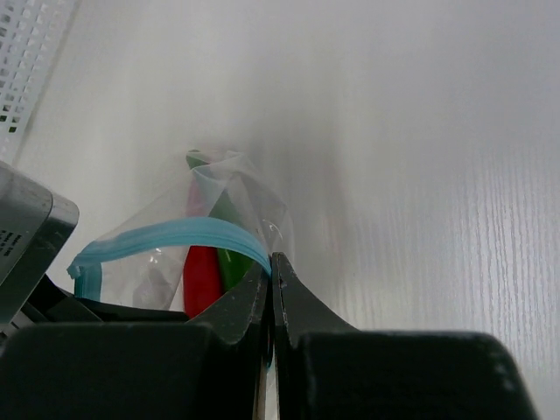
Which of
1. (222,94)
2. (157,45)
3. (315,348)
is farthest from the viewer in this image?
(157,45)

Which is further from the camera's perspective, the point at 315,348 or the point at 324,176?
the point at 324,176

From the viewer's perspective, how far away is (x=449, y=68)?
0.21 m

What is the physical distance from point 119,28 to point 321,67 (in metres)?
0.19

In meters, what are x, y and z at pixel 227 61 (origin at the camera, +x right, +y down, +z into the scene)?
(-0.041, -0.118, 0.267)

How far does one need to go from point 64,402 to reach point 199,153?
0.848 feet

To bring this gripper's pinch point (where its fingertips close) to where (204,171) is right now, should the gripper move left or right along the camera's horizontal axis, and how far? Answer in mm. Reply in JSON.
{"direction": "left", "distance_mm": 55}

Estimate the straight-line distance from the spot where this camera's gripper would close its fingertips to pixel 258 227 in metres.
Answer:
0.10

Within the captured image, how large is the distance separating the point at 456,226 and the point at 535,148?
6.3 cm

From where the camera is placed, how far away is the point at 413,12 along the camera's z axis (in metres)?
0.22

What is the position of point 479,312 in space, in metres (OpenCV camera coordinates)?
(0.125, 0.062, 0.212)

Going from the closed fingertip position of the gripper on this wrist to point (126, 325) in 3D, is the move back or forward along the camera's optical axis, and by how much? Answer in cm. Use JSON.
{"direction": "back", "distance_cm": 11.5}

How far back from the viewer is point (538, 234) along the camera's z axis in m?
0.20

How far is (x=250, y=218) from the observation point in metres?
0.24

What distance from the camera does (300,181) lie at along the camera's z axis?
250 mm

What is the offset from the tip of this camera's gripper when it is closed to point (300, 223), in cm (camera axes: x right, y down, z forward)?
(1.9, -1.2, 10.1)

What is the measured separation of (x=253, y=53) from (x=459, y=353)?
0.876ft

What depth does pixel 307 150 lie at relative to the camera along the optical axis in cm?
24.7

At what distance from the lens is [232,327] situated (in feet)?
0.24

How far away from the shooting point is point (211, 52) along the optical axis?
0.27 meters

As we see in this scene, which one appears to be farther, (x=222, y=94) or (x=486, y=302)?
(x=222, y=94)

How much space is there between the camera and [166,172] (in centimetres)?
29.0

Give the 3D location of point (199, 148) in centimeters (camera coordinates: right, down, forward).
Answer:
(-6.5, -5.2, 27.8)

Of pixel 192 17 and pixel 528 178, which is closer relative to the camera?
pixel 528 178

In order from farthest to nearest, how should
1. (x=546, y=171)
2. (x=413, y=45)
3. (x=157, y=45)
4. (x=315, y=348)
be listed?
(x=157, y=45)
(x=413, y=45)
(x=546, y=171)
(x=315, y=348)

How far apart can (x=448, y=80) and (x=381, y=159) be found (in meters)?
0.06

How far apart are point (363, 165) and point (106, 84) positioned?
0.800 ft
